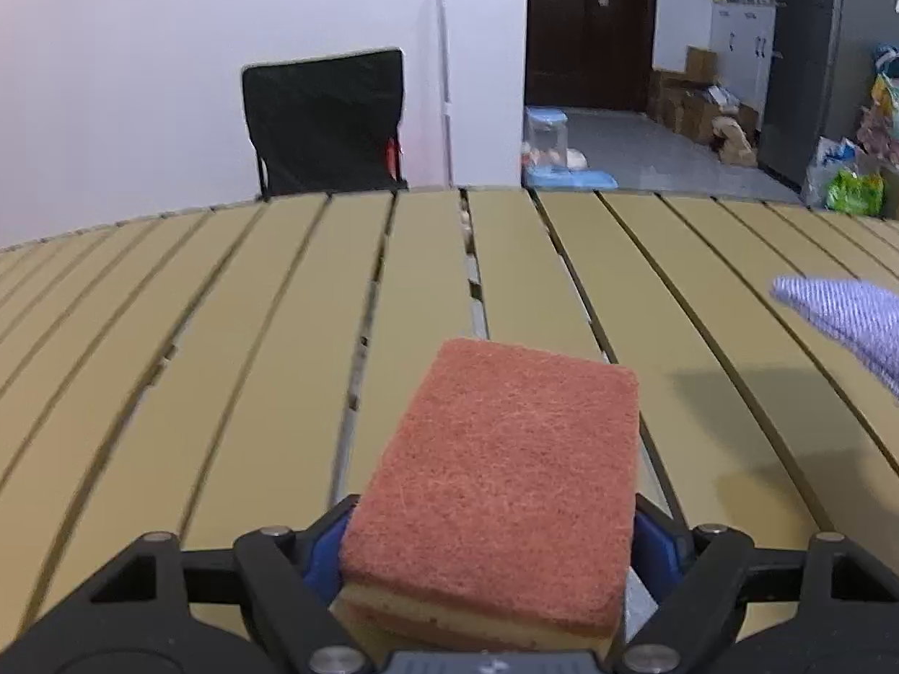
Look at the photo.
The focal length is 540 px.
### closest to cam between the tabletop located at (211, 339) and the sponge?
the sponge

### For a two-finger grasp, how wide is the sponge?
roughly 6.3 centimeters

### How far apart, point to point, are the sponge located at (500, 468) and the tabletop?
roughly 21.6 centimeters

